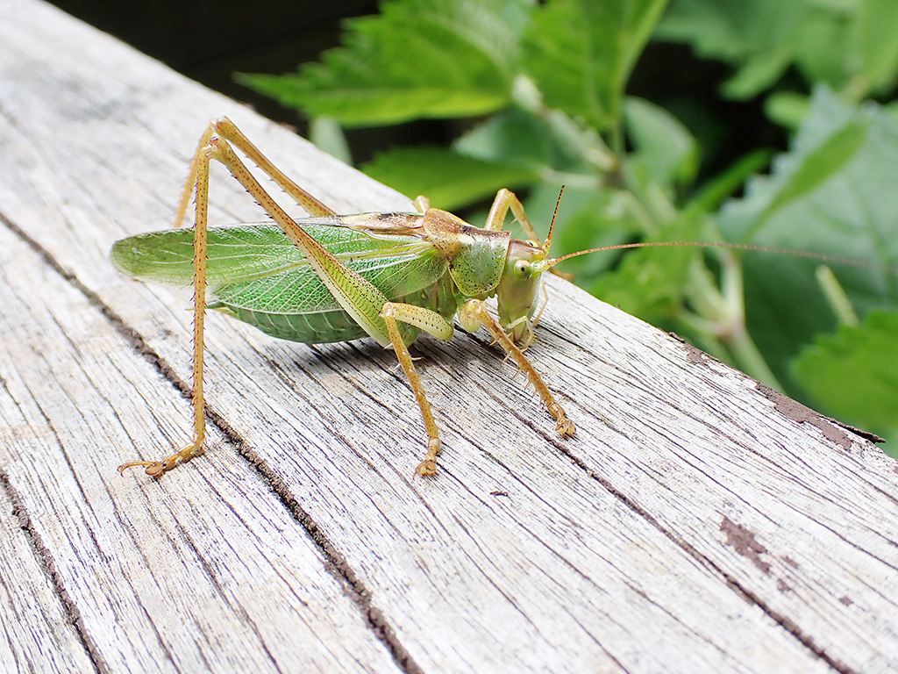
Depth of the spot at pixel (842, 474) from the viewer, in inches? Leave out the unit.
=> 2.9
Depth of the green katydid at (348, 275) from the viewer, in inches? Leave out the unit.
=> 3.8
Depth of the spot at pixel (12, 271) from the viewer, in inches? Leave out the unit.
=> 4.4
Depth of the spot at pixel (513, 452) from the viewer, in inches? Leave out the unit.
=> 3.2
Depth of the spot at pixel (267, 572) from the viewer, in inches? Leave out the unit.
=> 2.9
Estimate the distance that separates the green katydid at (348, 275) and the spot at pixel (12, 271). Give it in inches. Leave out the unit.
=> 1.7
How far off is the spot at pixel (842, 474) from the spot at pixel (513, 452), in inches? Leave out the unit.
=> 1.0
